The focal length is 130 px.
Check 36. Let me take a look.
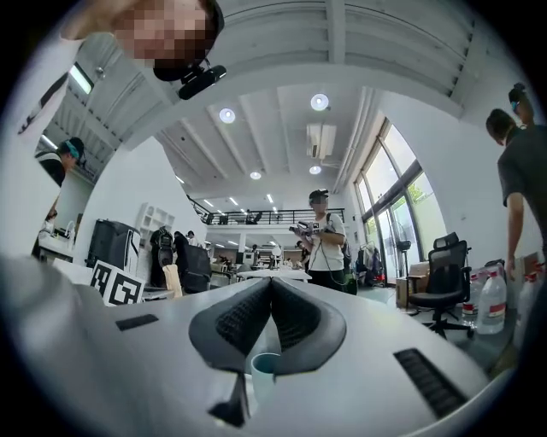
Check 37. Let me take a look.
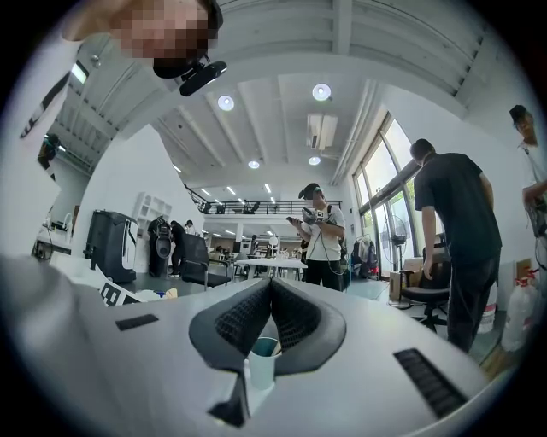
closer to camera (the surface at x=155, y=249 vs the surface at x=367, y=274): The surface at x=155, y=249
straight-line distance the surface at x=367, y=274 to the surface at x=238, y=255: 4.20 m
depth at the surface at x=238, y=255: 3.95 m
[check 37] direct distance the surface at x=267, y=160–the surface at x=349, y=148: 4.10 m
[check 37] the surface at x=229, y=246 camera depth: 7.81 m
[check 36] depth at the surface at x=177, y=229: 3.35 m
